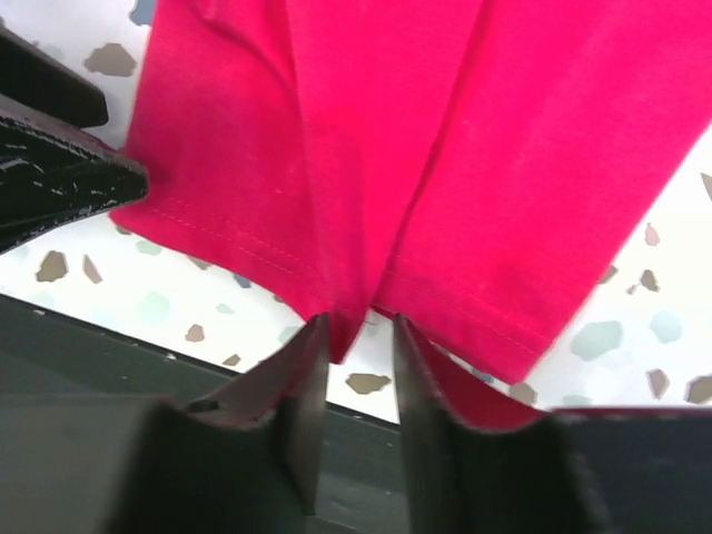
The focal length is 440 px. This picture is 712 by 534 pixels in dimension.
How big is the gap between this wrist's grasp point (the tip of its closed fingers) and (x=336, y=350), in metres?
0.021

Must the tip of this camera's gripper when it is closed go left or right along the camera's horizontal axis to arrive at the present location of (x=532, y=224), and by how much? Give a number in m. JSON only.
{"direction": "right", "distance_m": 0.061}

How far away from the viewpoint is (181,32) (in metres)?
0.150

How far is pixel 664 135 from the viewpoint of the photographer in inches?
5.62

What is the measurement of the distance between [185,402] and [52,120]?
138 millimetres

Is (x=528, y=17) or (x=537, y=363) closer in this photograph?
(x=528, y=17)

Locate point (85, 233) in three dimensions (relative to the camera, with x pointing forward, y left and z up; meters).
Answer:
(0.190, 0.123, 0.018)

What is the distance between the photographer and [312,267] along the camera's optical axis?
166 mm

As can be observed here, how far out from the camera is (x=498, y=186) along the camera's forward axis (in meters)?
0.152

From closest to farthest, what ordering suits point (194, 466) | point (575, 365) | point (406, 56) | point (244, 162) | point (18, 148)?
point (194, 466), point (18, 148), point (406, 56), point (244, 162), point (575, 365)

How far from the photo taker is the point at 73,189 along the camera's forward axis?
0.126 metres

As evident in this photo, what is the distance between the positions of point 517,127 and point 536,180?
1.9 centimetres

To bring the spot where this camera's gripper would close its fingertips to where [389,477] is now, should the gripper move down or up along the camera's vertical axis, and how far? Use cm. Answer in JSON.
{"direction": "down", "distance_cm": 7.8}

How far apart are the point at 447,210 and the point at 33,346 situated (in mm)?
206

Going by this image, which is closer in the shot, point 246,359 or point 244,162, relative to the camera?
point 244,162

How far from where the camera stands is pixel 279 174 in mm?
157

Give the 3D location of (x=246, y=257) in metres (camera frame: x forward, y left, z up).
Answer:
(0.172, 0.046, 0.006)

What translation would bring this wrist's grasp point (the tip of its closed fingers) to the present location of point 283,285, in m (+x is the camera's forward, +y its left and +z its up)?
(0.024, 0.031, 0.013)

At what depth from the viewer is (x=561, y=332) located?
166mm

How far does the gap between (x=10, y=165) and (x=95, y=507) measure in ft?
0.380

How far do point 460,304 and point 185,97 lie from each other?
0.413 ft

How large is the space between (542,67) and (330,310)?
0.107 m

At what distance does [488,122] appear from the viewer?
0.475 feet

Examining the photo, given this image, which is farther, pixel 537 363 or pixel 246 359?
pixel 246 359

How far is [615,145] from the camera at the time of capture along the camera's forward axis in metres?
0.145

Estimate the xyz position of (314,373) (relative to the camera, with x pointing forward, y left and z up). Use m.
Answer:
(0.099, 0.011, -0.022)

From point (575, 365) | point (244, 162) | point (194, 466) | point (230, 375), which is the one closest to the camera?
point (194, 466)
